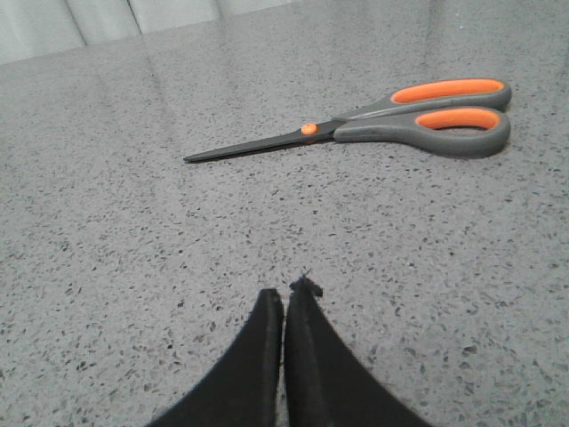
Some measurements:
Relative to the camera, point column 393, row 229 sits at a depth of 19.8 centimeters.
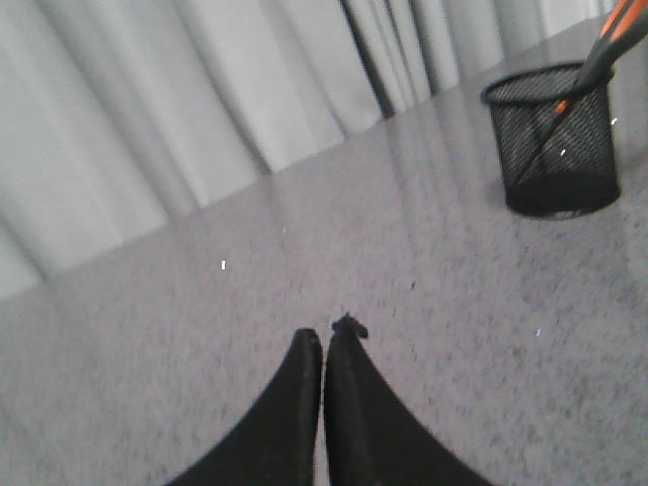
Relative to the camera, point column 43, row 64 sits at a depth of 52.2 centimeters.
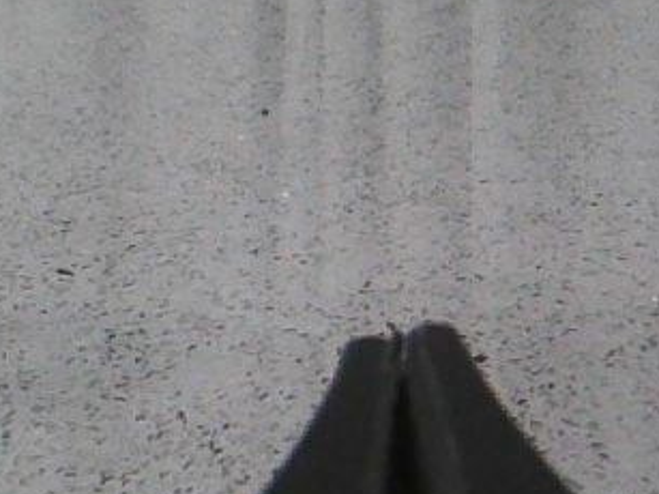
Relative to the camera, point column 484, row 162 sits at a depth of 36.5 centimeters.
